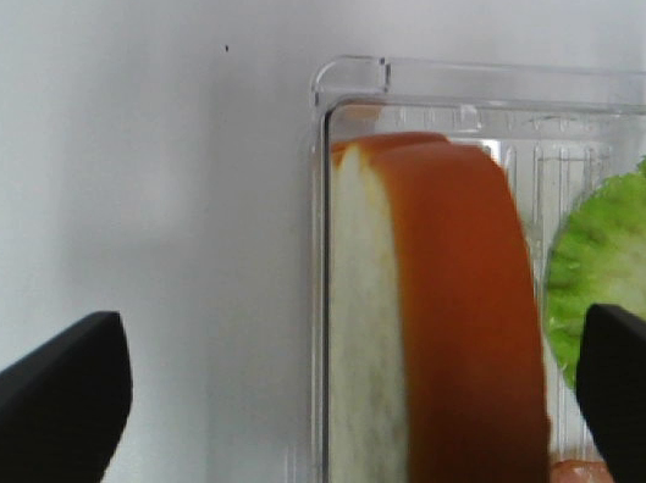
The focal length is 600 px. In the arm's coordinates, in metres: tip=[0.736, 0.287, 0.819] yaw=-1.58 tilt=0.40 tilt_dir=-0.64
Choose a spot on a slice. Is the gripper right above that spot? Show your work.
Slice: pixel (437, 421)
Going straight down, the gripper lands at: (352, 351)
Error right in the image ≈ 0.000 m
Error up in the image ≈ 0.003 m
Image right, in the arm's axes = (cos(yaw), sin(yaw)) = (cos(-1.58), sin(-1.58)) = (-0.009, -1.000)
Image up, in the arm's axes = (-sin(yaw), cos(yaw)) = (1.000, -0.009)
Move = error right × image right + error up × image up = 0.000 × (-0.009, -1.000) + 0.003 × (1.000, -0.009) = (0.003, 0.000) m
Goal = tip + move = (0.736, 0.287) + (0.003, 0.000) = (0.739, 0.287) m
Length of the move = √(0.003² + 0.000²) = 0.003 m
Lined up (within 0.02 m)? 0.003 < 0.02, so yes
